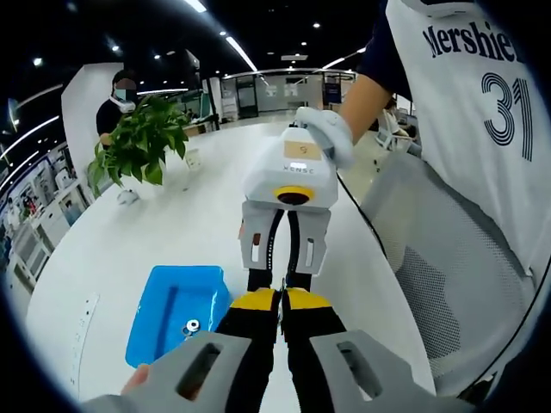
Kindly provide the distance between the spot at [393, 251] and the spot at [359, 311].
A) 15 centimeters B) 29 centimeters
A) 15 centimeters

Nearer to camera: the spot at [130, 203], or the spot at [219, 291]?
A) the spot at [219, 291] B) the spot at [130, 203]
A) the spot at [219, 291]

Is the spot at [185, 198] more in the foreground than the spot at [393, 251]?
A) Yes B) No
B) No

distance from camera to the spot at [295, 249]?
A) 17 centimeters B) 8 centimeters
A) 17 centimeters

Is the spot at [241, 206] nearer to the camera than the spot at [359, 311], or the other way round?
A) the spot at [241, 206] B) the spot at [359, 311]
B) the spot at [359, 311]

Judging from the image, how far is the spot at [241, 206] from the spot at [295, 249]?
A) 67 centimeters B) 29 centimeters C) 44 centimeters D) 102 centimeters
B) 29 centimeters

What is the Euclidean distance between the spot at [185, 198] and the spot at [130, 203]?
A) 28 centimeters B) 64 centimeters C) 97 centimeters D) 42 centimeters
A) 28 centimeters

